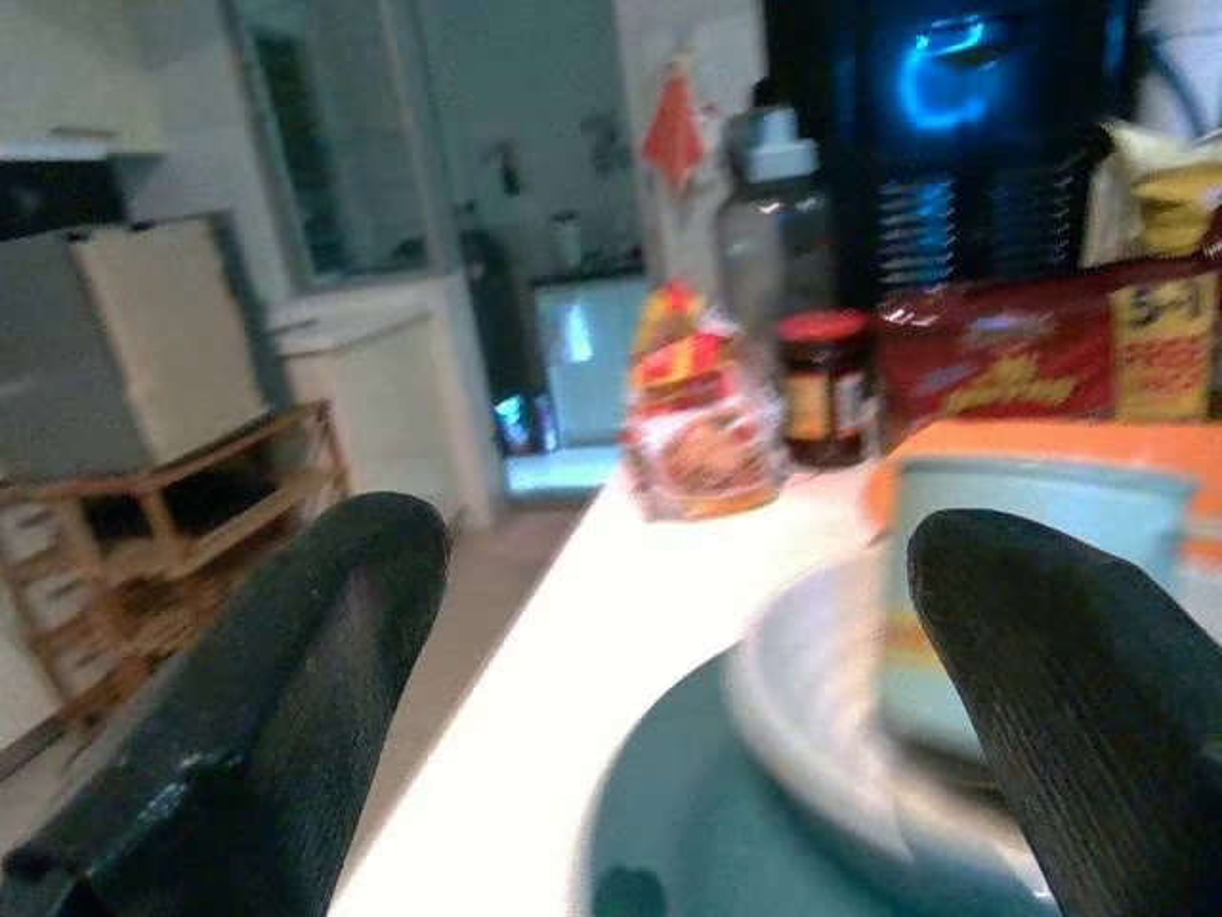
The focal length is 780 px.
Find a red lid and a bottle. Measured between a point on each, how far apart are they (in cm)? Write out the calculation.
Red lid: pixel (808, 325), depth ≈ 54.7 cm
Bottle: pixel (774, 224), depth ≈ 57.3 cm
Gap across the image ≈ 8.1 cm
Depth gap = 57.3 - 54.7 = 2.6 cm
Total distance = √(gap across the image² + depth gap²) = √(8.1² + 2.6²) = 8.5 cm
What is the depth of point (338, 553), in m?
0.079
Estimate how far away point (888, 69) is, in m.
0.610
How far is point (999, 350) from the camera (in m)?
0.462
